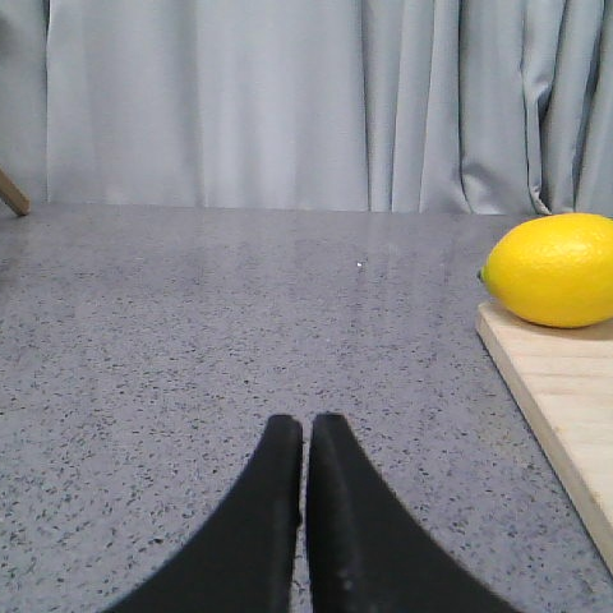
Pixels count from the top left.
<question>to reach the lemon do the jaws go right?</question>
<answer>yes</answer>
<question>How far in front of the end effector tip, along its axis, is the lemon? Reply in plain English.</question>
<answer>Counting only the direction the gripper points, the lemon is ahead of the jaw tips by 22.6cm.</answer>
